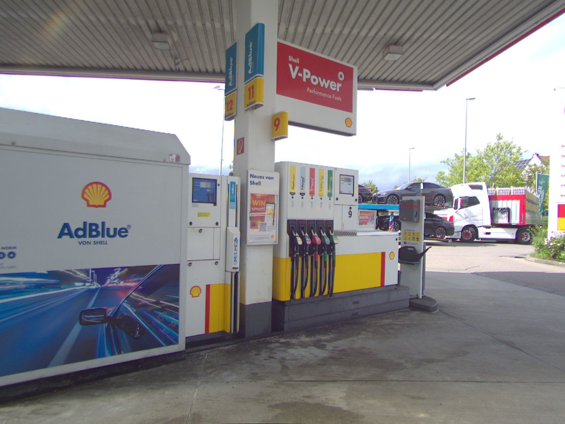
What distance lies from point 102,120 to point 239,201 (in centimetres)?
179

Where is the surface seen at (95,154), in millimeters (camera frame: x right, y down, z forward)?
(-1688, -499, 3050)

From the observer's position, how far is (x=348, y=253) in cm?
512

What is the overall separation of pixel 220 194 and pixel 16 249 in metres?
1.96

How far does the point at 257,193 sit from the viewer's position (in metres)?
4.25

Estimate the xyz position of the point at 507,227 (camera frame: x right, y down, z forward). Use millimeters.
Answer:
(14929, 1021, 24039)

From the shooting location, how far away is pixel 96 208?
3.07 metres

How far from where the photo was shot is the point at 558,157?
1554 centimetres

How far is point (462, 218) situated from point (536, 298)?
17.8 metres

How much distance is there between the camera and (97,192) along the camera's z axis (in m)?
3.06

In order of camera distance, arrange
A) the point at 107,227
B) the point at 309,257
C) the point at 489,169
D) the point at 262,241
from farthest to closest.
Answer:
the point at 489,169 → the point at 309,257 → the point at 262,241 → the point at 107,227

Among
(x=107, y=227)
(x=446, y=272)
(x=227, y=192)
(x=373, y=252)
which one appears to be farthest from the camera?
(x=446, y=272)

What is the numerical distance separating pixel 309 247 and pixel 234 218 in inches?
45.5

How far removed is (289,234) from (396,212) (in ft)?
9.07

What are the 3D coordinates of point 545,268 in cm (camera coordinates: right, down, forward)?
(857, 175, 1183)

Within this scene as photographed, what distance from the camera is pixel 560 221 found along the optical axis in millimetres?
15518

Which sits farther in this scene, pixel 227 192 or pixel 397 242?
pixel 397 242

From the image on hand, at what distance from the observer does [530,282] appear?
353 inches

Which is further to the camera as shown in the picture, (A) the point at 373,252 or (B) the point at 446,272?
(B) the point at 446,272

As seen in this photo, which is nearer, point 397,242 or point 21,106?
point 21,106

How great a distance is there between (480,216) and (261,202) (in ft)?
77.9

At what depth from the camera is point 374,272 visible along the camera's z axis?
216 inches

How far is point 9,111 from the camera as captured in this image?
2717mm
